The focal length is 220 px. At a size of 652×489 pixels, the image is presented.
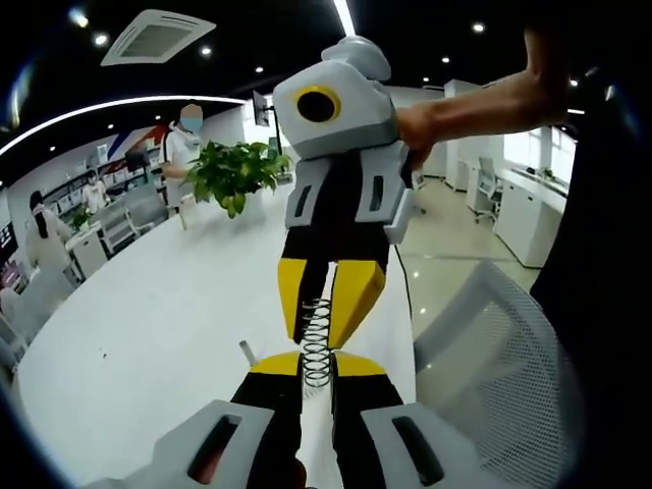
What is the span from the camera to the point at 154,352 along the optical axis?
28.3 centimetres

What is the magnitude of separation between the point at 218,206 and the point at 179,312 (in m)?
0.856

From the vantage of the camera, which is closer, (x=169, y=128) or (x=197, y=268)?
(x=197, y=268)

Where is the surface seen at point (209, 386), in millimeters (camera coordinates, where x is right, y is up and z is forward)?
(-164, -195, 243)

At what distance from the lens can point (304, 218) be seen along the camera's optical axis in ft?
0.438

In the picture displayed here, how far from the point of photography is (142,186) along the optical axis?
66.26 inches

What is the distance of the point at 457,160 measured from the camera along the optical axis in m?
3.418

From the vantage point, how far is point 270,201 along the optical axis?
1.032 meters

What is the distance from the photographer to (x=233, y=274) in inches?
19.53

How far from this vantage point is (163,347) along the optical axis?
0.974 ft

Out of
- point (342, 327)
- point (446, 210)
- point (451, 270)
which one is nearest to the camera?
point (342, 327)

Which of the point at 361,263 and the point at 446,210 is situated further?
the point at 446,210

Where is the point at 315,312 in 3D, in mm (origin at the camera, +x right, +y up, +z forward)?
(-3, -34, 124)

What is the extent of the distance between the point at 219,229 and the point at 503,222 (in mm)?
2801

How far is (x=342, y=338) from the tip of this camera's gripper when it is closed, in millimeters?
27

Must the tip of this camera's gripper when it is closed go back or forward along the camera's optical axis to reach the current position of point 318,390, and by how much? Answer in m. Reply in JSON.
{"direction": "forward", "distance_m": 0.128}

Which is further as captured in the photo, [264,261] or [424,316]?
[424,316]

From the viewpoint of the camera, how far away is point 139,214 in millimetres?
1495

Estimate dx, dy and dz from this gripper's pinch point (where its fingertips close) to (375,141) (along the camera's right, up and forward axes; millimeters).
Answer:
(31, 130, 4)

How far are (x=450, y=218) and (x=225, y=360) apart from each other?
123.40 inches

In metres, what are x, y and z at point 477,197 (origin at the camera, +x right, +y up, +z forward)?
(2.353, 0.861, 2.518)

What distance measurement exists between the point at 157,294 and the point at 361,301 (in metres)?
0.562

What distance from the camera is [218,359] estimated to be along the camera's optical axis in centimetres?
28.9

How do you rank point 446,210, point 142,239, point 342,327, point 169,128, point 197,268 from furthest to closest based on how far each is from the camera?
point 446,210
point 169,128
point 142,239
point 197,268
point 342,327

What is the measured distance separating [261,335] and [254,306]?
0.258ft

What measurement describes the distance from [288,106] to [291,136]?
0.95 inches

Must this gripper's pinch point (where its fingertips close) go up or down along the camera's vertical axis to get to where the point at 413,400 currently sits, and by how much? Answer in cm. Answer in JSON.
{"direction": "down", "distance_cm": 13.0}
